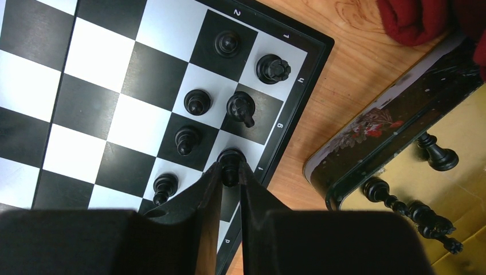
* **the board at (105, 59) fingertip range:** 9.5 centimeters
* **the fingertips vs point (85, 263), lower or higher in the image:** higher
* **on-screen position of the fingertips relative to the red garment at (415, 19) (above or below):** below
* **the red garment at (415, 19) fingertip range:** 14.4 centimeters
